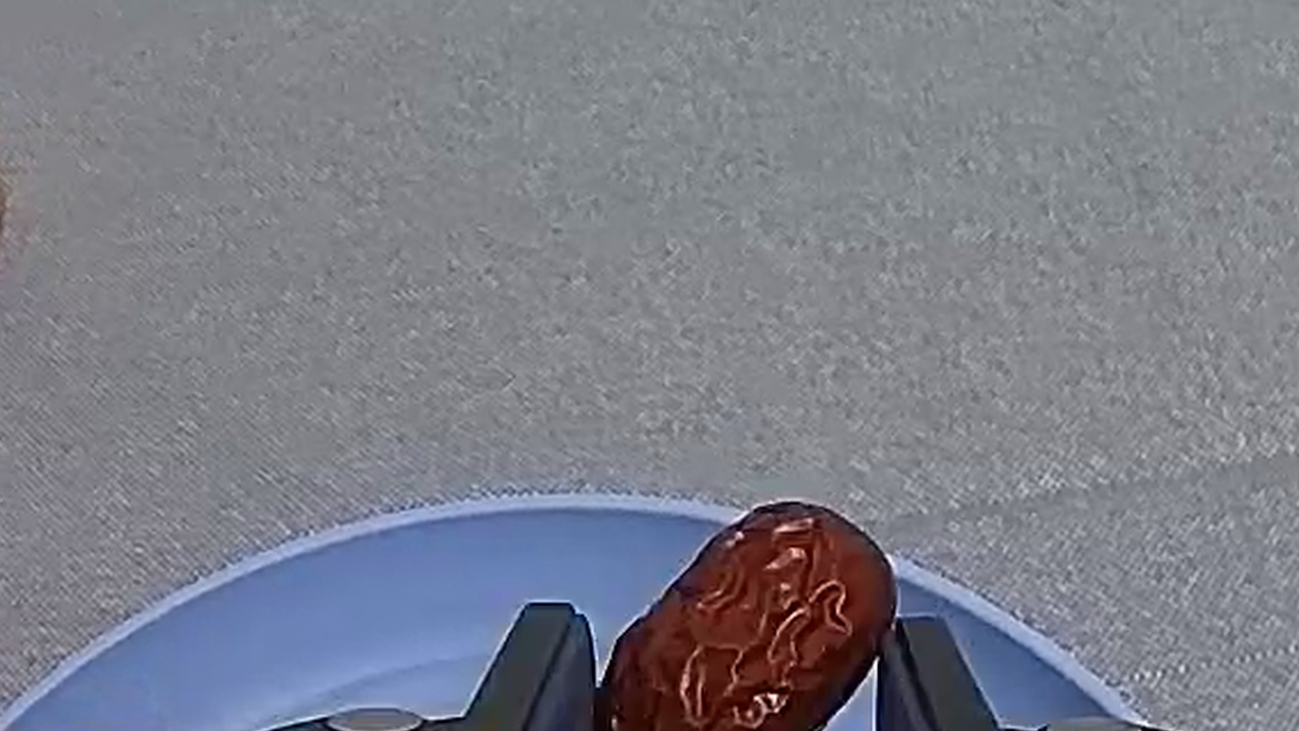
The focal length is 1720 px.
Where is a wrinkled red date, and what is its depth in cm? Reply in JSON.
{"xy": [750, 656], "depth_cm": 14.4}
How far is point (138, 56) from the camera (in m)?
0.36
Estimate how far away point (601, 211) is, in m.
0.32
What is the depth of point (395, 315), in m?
0.31
